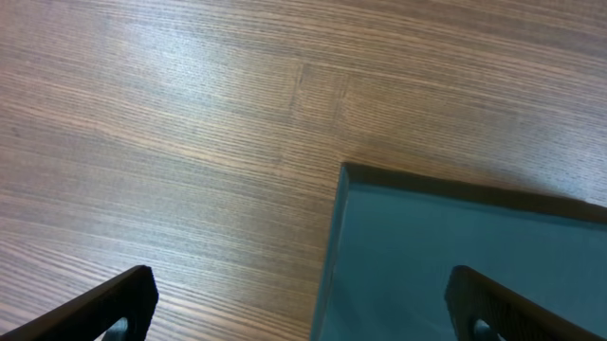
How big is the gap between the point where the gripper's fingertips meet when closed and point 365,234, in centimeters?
9.5

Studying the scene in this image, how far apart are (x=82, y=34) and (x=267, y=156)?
0.185m

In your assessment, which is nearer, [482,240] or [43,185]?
[482,240]

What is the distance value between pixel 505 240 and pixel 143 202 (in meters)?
0.279

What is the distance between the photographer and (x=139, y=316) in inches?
3.41

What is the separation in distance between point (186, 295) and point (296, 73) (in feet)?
0.742

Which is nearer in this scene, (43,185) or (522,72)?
(522,72)

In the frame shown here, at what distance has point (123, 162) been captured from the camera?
0.888ft

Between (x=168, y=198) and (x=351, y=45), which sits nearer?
(x=351, y=45)

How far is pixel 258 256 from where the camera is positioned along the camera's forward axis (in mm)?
276

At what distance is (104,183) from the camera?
27.6 cm

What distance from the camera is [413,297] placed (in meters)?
0.189

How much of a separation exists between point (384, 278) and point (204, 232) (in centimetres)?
16.5

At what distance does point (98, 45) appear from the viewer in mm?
254

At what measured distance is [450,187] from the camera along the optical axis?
238mm

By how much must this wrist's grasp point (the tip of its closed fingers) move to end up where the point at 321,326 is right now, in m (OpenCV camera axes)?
(0.012, 0.067, 0.103)

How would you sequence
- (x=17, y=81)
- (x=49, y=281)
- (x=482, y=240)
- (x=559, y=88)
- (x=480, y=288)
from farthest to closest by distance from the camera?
(x=49, y=281)
(x=17, y=81)
(x=559, y=88)
(x=482, y=240)
(x=480, y=288)

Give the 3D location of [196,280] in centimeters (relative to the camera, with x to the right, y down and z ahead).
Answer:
(-10.0, 10.2, 28.6)

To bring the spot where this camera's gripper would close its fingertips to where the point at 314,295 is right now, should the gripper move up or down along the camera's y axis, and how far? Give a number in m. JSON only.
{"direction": "down", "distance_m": 0.078}

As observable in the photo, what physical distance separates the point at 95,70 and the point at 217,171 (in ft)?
0.440

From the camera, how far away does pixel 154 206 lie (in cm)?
27.6

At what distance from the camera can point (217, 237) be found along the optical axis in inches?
10.85

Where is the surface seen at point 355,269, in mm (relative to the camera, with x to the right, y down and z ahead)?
(31, 60, 188)

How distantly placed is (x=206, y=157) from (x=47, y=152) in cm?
14.9

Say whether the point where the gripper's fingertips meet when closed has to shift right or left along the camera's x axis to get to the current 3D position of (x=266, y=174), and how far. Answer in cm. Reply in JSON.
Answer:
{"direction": "left", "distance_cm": 3.1}

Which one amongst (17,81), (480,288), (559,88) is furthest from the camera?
(17,81)

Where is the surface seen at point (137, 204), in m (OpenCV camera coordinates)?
(-0.150, 0.029, 0.277)
